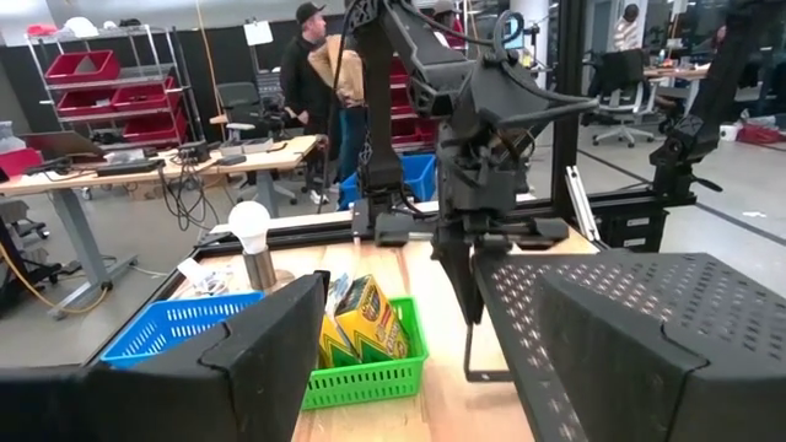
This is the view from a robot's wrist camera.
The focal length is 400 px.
Operator: Compute the position of the light bulb relative to the camera in centimeters. Axis convention: x right, y down, z forward.
Robot: (-21.2, -1.3, 57.4)
